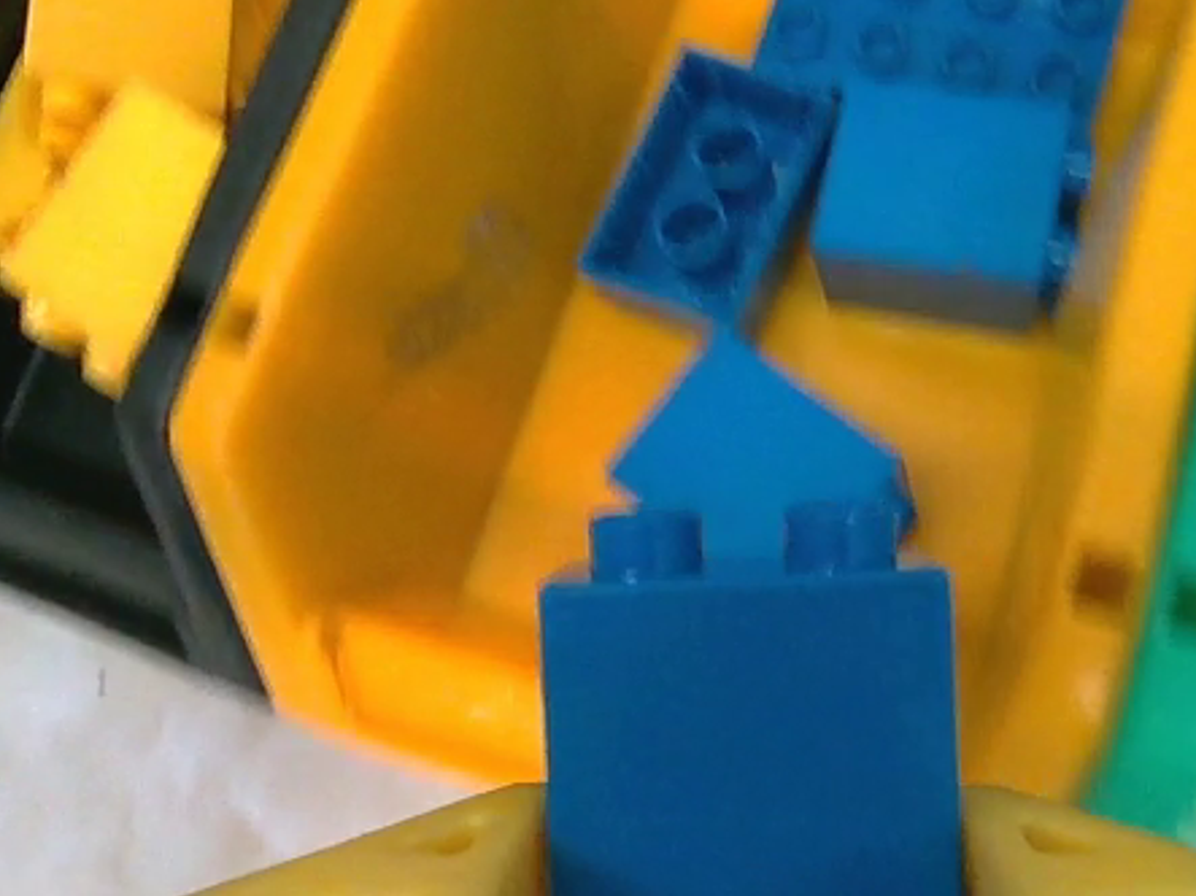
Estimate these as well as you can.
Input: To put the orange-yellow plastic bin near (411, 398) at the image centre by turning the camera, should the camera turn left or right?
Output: left
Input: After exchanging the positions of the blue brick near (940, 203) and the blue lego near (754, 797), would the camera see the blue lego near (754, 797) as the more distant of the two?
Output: yes
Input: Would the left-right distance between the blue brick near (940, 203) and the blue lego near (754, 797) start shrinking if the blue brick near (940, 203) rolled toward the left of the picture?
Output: yes
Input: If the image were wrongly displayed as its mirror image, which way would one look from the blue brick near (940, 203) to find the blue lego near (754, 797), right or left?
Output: right
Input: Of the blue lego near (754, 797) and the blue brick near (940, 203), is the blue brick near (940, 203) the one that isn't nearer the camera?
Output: yes
